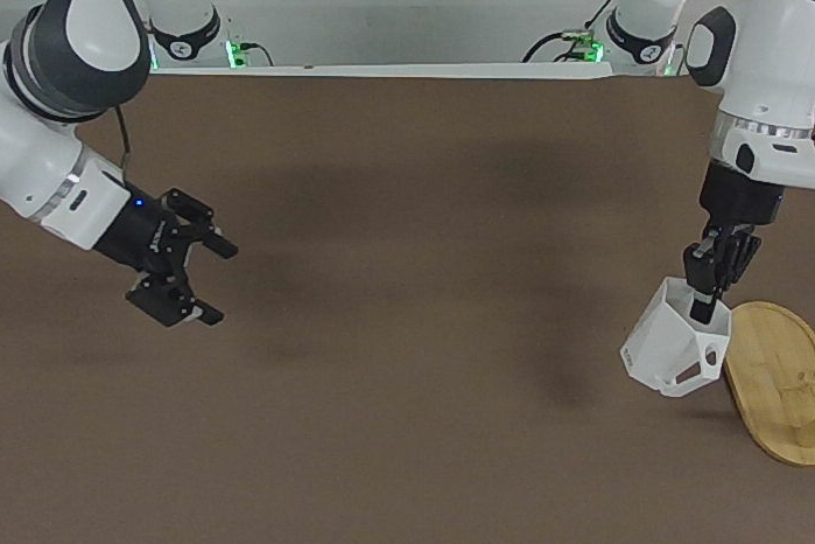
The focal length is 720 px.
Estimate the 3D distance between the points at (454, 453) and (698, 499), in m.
0.290
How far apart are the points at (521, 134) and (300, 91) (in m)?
0.381
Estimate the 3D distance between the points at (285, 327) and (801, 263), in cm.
74.3
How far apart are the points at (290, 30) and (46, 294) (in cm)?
114.7
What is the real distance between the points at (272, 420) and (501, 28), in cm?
137.9
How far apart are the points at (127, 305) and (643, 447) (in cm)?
69.6
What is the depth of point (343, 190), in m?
1.103
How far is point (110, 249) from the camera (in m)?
0.701
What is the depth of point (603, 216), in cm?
108.2
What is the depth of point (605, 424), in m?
0.896
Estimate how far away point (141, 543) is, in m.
0.805
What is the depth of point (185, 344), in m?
0.945
